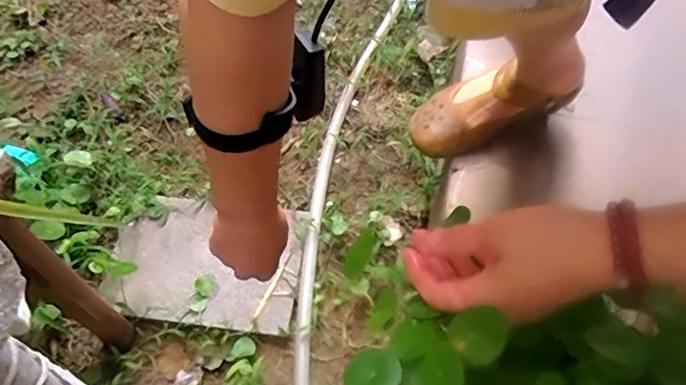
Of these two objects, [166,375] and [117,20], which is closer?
[166,375]

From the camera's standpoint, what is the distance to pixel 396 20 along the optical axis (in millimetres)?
1064

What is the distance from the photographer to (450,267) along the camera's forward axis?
356mm

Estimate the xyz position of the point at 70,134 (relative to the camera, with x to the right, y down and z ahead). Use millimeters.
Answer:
(-498, -106, 963)

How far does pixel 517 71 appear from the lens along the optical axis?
669 mm

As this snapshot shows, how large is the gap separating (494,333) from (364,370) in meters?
0.08

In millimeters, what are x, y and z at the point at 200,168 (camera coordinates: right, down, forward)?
(-253, -44, 939)

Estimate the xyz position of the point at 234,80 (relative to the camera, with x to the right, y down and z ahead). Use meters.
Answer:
(-0.073, -0.075, 0.354)

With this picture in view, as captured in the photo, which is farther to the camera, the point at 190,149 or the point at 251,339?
the point at 190,149

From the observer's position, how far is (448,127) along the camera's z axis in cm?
70.6

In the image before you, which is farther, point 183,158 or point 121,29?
point 121,29

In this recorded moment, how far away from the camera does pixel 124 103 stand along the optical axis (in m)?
1.00

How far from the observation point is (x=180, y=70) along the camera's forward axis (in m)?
1.02

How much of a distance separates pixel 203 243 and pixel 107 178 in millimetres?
216

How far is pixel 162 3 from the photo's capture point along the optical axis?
110.8 centimetres

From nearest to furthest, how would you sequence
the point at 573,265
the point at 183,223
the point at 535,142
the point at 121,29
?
the point at 573,265 < the point at 535,142 < the point at 183,223 < the point at 121,29

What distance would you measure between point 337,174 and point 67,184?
0.45 metres

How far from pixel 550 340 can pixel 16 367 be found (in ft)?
1.22

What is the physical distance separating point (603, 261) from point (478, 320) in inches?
2.98

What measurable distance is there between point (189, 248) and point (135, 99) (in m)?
0.35

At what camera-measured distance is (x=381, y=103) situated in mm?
967

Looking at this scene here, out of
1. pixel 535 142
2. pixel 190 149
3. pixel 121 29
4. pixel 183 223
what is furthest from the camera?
pixel 121 29

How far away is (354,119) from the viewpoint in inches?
37.51
